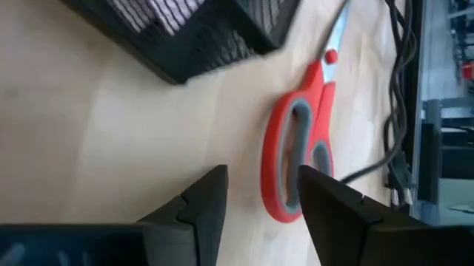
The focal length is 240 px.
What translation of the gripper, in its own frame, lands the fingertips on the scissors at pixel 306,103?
3.0 cm right, 2.3 cm up and 4.3 cm forward
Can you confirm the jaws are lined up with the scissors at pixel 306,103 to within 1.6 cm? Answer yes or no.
no
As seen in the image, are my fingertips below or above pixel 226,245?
above
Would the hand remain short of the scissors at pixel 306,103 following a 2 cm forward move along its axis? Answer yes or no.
yes
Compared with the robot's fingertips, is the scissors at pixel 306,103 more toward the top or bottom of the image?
top
